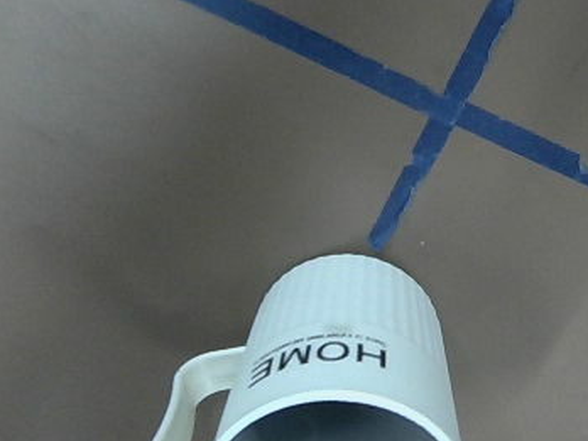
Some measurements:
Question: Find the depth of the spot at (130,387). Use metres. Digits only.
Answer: 0.358

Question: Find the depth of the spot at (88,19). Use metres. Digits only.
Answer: 0.291

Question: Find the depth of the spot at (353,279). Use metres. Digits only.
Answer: 0.296

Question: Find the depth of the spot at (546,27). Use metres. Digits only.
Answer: 0.273

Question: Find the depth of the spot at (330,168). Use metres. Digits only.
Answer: 0.305

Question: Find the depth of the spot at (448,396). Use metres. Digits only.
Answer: 0.262

